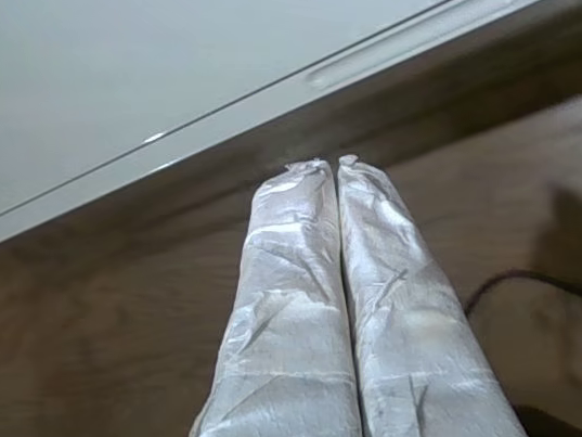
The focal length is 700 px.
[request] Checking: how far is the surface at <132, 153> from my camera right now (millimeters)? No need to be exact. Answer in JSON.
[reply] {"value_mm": 500}
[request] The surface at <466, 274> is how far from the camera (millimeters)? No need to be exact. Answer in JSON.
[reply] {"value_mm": 1018}
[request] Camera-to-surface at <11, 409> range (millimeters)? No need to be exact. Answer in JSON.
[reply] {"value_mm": 1524}
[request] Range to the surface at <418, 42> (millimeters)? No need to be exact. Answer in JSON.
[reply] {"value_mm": 398}
